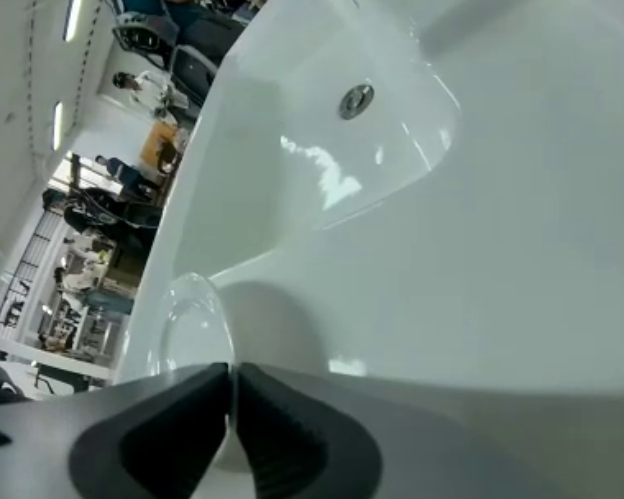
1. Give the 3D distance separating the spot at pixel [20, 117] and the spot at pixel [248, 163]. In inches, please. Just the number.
174.0
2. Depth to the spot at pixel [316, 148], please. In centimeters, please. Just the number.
40.4
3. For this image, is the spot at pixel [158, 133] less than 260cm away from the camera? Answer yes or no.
no
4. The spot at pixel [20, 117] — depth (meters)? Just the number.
1.654
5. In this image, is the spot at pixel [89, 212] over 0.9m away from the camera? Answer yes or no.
yes
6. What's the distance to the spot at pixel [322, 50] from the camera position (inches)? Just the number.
18.5
